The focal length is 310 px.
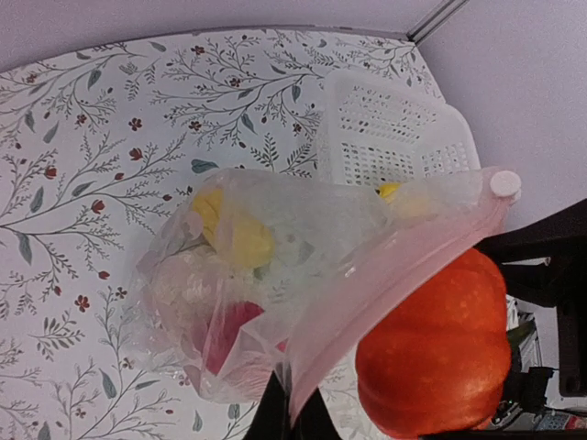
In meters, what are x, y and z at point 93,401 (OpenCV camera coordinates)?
(-0.209, 0.197, 0.245)

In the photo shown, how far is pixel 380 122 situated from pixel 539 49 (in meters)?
0.40

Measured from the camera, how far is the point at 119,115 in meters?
0.33

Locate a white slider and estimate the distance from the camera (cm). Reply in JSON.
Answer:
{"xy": [504, 183], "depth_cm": 12.4}

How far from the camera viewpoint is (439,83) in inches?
25.23

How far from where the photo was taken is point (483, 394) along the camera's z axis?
66mm

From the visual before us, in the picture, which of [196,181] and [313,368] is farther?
[196,181]

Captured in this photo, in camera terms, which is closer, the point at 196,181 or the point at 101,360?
the point at 101,360

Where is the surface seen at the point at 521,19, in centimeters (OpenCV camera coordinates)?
(45.9, -39.0, 41.7)

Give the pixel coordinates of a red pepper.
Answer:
(229,335)

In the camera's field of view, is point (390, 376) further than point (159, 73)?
No

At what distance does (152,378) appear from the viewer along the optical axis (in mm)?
279

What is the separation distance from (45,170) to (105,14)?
214 millimetres

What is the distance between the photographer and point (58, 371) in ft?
0.78

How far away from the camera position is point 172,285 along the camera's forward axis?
0.959 ft

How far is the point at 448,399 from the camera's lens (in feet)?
0.22

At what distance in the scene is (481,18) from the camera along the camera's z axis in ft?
1.60

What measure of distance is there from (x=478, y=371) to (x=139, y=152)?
363mm

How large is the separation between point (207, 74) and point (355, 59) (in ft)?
0.90
